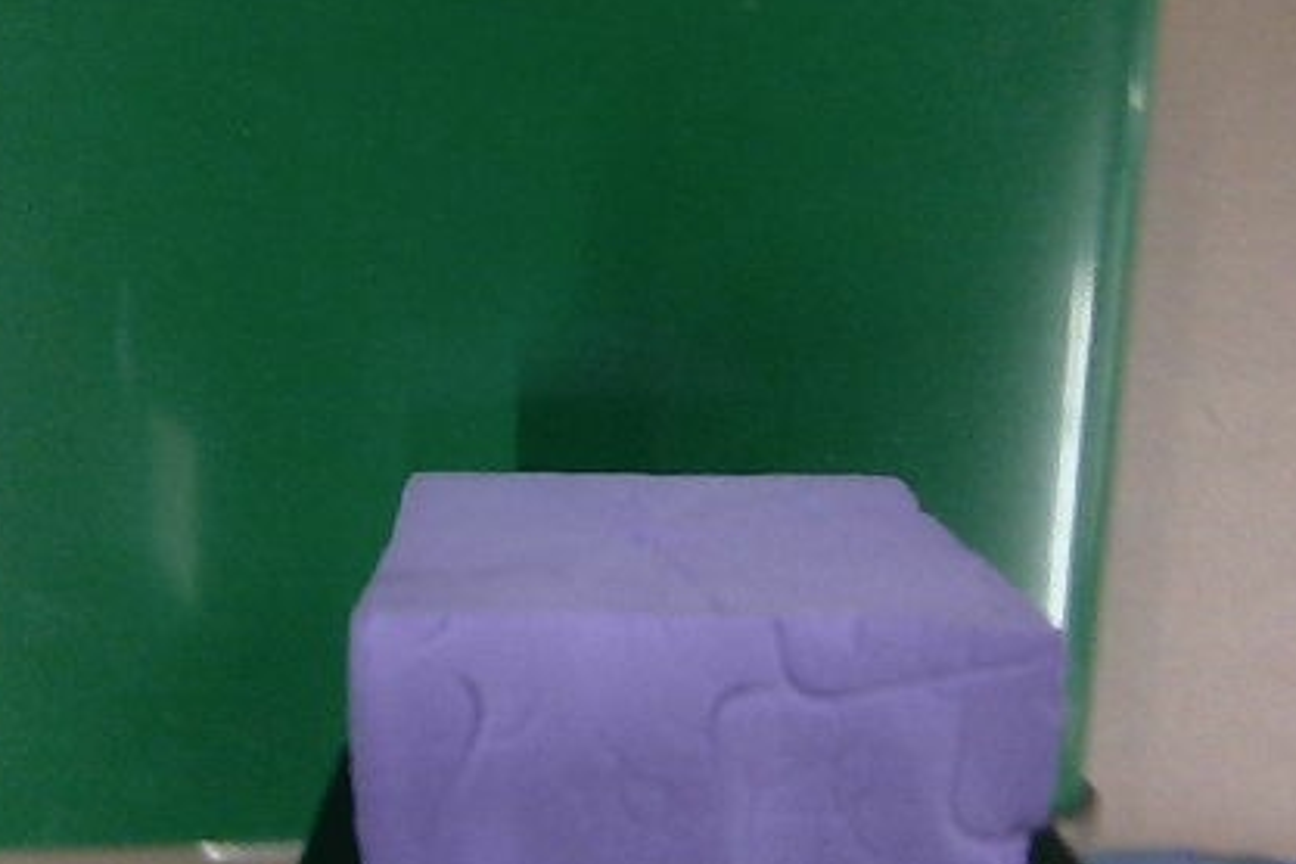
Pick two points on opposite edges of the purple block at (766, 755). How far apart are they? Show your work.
True span ≈ 6.0 cm
Endpoints: (352, 755), (1055, 755)
Span in pixels = 1055 - 352 = 703 px
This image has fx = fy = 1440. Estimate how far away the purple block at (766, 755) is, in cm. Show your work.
Distance = focal length · true span / span in pixels = 1440 · 6.0 / 703 = 12.3 cm
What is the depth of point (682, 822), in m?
0.123
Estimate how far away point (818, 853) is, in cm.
12.4
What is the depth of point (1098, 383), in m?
0.207
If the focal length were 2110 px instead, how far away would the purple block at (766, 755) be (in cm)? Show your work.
Distance = focal length · true span / span in pixels = 2110 · 6.0 / 703 = 18.0 cm
